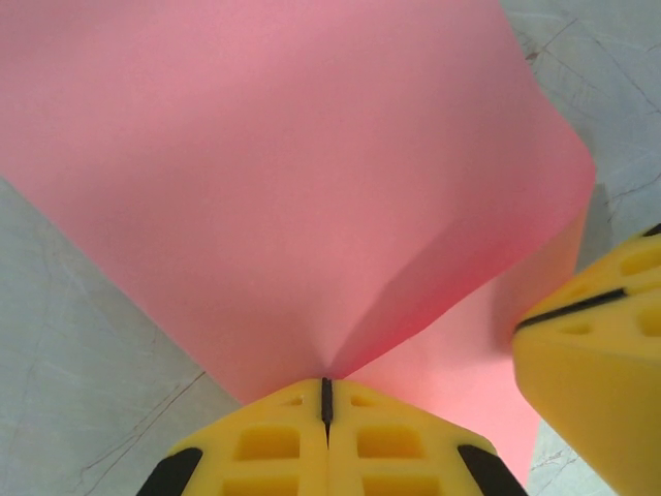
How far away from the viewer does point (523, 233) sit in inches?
4.00

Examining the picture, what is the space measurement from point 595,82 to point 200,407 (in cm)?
12.1

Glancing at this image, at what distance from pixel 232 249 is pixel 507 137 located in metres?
0.07

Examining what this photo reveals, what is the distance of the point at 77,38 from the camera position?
6.9 cm

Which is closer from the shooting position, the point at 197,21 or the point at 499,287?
the point at 197,21

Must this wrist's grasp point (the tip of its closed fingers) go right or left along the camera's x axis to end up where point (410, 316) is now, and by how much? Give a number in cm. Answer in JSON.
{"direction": "right", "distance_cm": 2.0}

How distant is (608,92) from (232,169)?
0.10 m

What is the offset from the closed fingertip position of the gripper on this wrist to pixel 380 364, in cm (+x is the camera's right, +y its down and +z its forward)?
(1.3, -0.8, 0.4)

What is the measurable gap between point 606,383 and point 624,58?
3.33 inches

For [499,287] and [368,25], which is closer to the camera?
[368,25]

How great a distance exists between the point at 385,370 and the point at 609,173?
3.09 inches

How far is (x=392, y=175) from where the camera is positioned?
0.293 ft

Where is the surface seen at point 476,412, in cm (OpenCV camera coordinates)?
(4.1, 4.4, 10.8)

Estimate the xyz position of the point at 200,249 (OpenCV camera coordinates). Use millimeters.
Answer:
(-25, 0, 81)

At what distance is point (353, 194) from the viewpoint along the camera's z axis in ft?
0.29

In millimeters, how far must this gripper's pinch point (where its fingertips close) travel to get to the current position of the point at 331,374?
6

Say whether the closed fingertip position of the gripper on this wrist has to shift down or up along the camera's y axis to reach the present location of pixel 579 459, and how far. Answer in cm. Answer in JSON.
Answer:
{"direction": "down", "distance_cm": 2.9}

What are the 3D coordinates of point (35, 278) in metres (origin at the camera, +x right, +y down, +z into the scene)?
(-0.053, 0.005, 0.074)

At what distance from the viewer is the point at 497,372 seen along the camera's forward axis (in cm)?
10.8

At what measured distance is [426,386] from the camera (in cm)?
10.2

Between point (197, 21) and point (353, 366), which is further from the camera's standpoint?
point (353, 366)

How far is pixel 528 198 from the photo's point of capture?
0.10m

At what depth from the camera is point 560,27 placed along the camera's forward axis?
3.70 inches

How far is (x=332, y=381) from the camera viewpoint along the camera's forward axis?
87 mm
